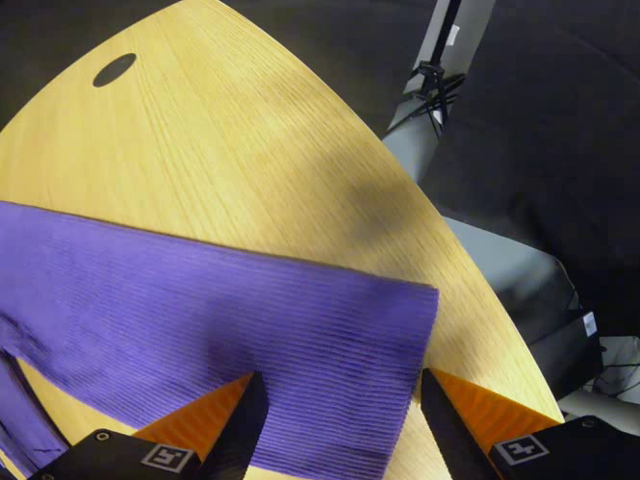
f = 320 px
Operator: Depth comparison between pixel x=524, y=109 and the table near x=216, y=132: which is farther? Answer in a sentence.
Robot: In terms of distance to the camera, between pixel x=524, y=109 and the table near x=216, y=132 the larger belongs to pixel x=524, y=109.
Operator: Depth comparison between pixel x=307, y=296 and pixel x=81, y=174: which is farther? Answer in a sentence.
Robot: In terms of distance to the camera, between pixel x=307, y=296 and pixel x=81, y=174 the larger belongs to pixel x=81, y=174.
Operator: Depth comparison between pixel x=500, y=80 and pixel x=234, y=84: which is farther? Answer in a sentence.
Robot: In terms of distance to the camera, between pixel x=500, y=80 and pixel x=234, y=84 the larger belongs to pixel x=500, y=80.
Operator: What depth would a depth sensor at the camera report for pixel x=169, y=205? Tell me briefly.
Robot: Along the camera's viewing axis, pixel x=169, y=205 is 16.5 cm out.
Operator: How far from the camera would you say pixel x=276, y=189 is? Answer in a sentence.
Robot: From the viewpoint of this photo, pixel x=276, y=189 is 16.2 cm away.
